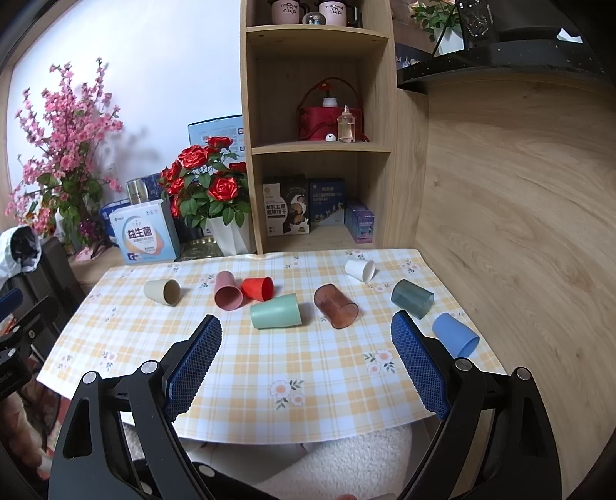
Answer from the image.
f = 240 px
(1) If the beige cup at <162, 292> were slid straight toward the brown translucent cup at <335, 306>, would it move left or right across the image?
Solution: right
(2) If a vertical line is drawn on the image halfway between the brown translucent cup at <335, 306> and the pink cup at <227, 290>, is the pink cup at <227, 290> to its right or left?
Solution: left
(3) Tap the beige cup at <162, 292> on its side nearest the white cup at <360, 269>. Does it scoot right or left as the camera sees it?
Solution: left
(4) Imagine showing someone this image flipped left-to-right; which object would they see farther left, the pink cup at <227, 290> or the white cup at <360, 269>?
Solution: the white cup
(5) If this photo were rotated 90 degrees clockwise, would the dark teal cup at <412, 298> end up below or above the mint-green cup at <276, 311>?
Solution: below
(6) In the camera view, does sliding the dark teal cup at <412, 298> away from the mint-green cup at <276, 311> mean moving it right or left?
Solution: right
